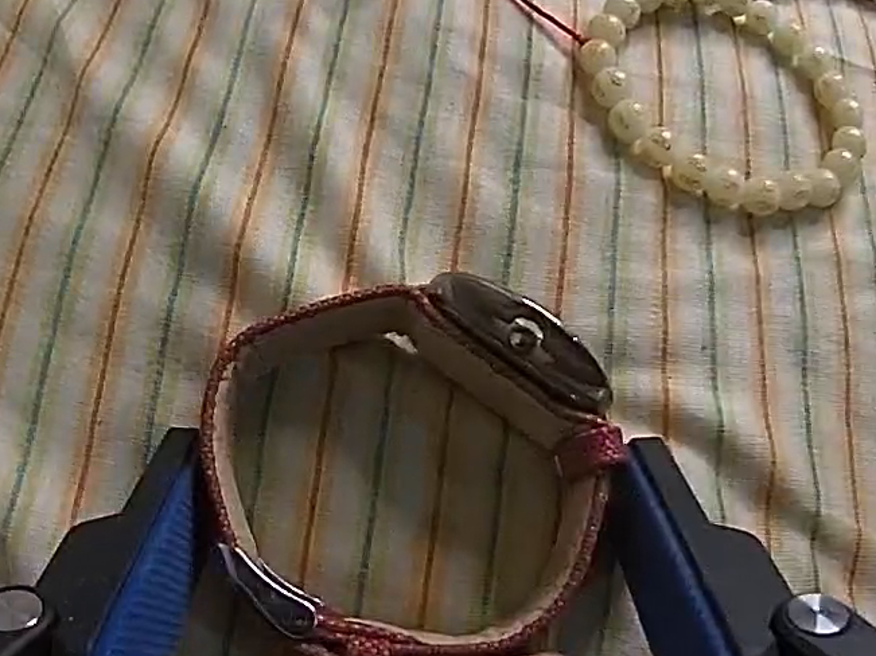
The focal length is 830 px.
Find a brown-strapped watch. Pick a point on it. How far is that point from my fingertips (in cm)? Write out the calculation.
Where the fingertips would meet: pixel (405, 456), depth ≈ 13.1 cm
Brown-strapped watch: pixel (467, 328), depth ≈ 11.6 cm
Forward = object depth − fingertip depth = 11.6 − 13.1 = -1.5 cm
Right of the fingertips ≈ 0.9 cm
Down from the fingertips ≈ -2.2 cm
Straight-line distance = √(forward² + right² + down²) = √((-1.5)² + 0.9² + (-2.2)²) = 2.8 cm
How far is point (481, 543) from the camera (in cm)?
11.7
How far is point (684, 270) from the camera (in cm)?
14.1
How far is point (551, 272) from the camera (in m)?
0.138
